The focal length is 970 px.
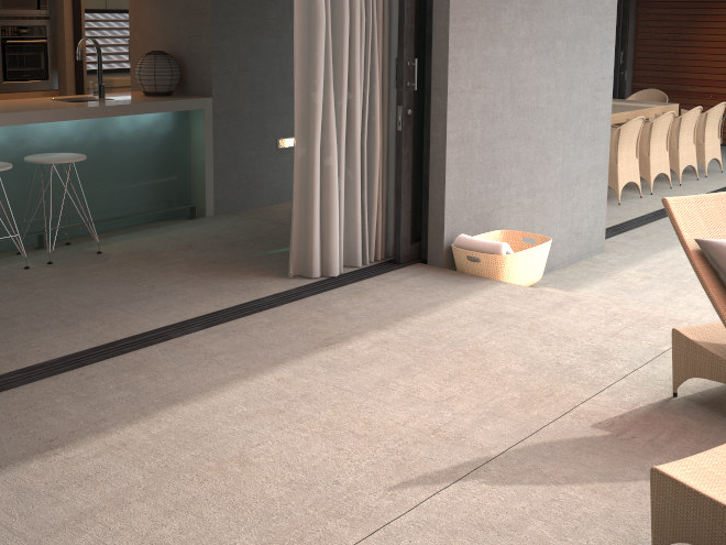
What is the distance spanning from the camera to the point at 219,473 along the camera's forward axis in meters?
3.44

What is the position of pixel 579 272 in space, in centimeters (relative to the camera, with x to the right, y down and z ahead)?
(159, 0, 715)

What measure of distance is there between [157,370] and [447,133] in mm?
2407

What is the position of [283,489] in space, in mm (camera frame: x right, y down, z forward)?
(-264, 715, 3336)

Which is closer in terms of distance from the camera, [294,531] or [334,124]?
[294,531]

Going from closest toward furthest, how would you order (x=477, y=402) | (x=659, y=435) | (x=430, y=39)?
(x=659, y=435)
(x=477, y=402)
(x=430, y=39)

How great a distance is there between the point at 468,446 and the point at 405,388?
595 mm

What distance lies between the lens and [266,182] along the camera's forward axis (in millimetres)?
7772

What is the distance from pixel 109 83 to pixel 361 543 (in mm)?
6773

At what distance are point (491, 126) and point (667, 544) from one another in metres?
3.77

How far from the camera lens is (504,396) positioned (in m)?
4.10

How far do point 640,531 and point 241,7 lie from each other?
5.31m

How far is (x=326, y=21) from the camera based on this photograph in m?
5.43

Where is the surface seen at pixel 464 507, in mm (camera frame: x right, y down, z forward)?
(330, 750, 3226)

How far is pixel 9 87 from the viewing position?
8.14 meters

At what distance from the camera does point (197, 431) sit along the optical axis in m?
3.77

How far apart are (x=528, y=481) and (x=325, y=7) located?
3098mm

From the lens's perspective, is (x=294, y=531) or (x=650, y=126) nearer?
(x=294, y=531)

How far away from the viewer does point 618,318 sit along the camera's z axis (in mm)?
5123

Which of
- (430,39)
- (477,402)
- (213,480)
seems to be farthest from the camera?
(430,39)

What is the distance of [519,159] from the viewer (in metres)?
6.54

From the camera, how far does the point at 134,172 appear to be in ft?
22.9

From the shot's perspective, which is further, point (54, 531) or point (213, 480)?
point (213, 480)
